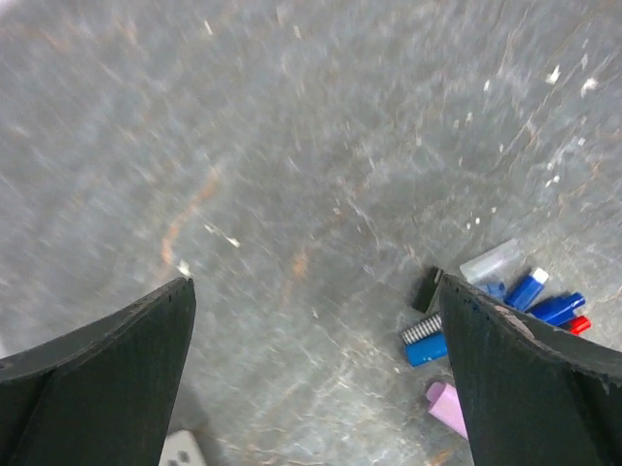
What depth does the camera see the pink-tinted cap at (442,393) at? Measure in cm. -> Approximately 27.7 centimeters.
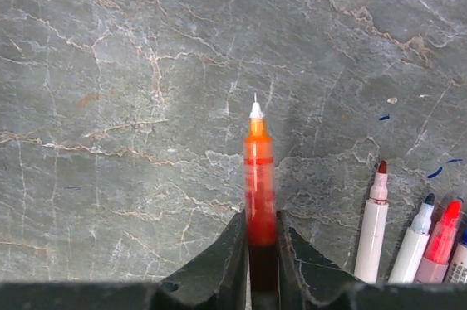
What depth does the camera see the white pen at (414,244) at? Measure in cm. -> Approximately 14.8 centimeters.
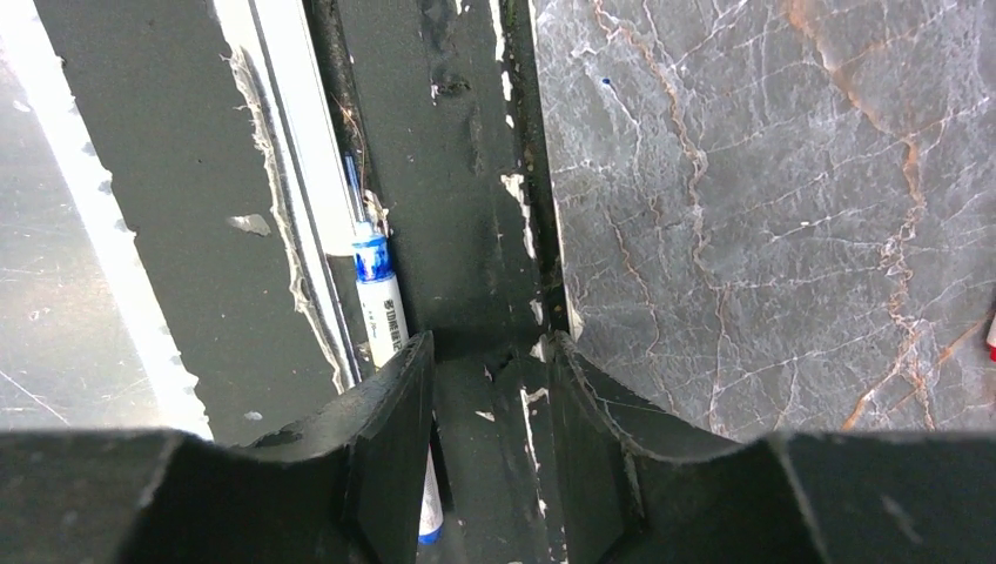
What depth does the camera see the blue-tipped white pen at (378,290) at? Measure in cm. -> Approximately 14.2 centimeters.
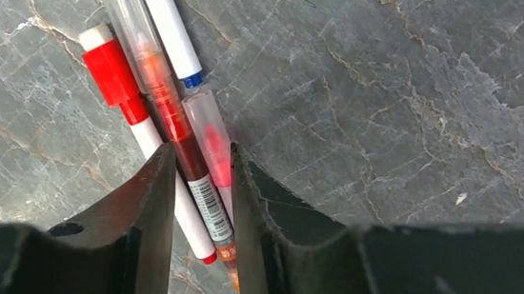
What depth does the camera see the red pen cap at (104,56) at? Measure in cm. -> Approximately 15.4 centimeters.
